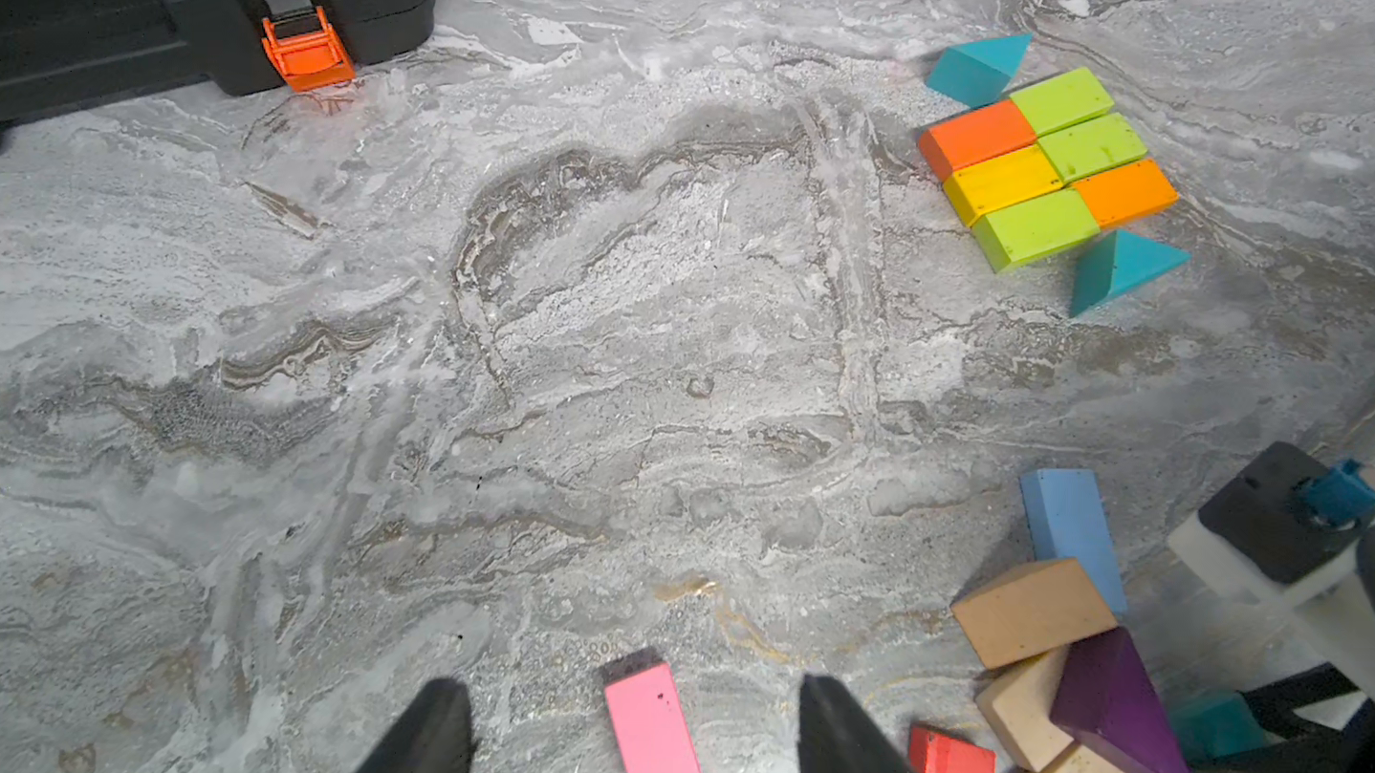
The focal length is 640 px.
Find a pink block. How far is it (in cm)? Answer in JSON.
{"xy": [642, 700], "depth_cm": 26.5}
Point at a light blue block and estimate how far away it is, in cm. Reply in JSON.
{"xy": [1062, 497], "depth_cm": 30.2}
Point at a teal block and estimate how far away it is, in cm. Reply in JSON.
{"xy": [1125, 258], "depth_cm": 33.3}
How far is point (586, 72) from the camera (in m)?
0.39
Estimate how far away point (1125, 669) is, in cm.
24.9
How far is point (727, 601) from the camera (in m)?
0.29
